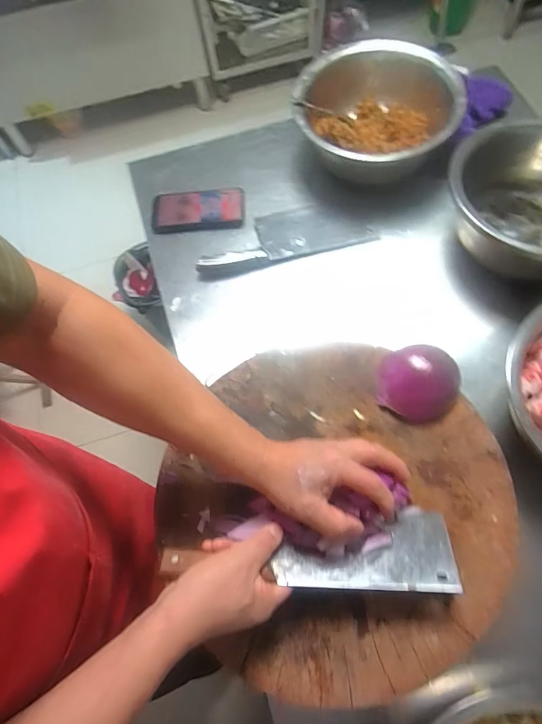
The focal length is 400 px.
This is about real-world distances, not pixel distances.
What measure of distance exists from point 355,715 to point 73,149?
2.57m

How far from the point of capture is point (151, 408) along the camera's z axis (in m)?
0.38

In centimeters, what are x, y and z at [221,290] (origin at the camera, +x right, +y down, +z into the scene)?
(-8.0, -11.3, 72.0)

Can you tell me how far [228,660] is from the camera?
96.2 centimetres

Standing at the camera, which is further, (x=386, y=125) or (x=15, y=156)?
(x=15, y=156)

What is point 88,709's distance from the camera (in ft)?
0.88

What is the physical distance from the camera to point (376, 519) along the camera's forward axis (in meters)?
0.41

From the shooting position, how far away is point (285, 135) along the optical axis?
86.3cm

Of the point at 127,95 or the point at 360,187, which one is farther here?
the point at 127,95

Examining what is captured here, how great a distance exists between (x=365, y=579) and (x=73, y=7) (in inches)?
92.24

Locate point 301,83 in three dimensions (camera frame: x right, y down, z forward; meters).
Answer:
(0.060, -0.482, 0.792)

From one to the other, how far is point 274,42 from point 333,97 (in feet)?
5.24

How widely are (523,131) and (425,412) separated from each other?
20.09 inches

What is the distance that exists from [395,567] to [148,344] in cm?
33.3

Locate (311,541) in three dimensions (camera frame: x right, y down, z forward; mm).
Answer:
(44, 194, 402)

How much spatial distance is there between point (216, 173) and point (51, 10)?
5.269 ft

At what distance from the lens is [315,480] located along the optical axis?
0.38m

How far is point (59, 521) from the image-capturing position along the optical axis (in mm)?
325

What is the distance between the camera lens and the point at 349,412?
0.51 m

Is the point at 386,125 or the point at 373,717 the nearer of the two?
the point at 373,717

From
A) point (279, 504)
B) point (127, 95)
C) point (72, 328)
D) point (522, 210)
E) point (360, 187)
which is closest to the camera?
point (72, 328)

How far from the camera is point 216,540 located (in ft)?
1.31

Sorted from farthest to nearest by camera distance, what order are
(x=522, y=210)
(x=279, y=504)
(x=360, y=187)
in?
(x=360, y=187), (x=522, y=210), (x=279, y=504)
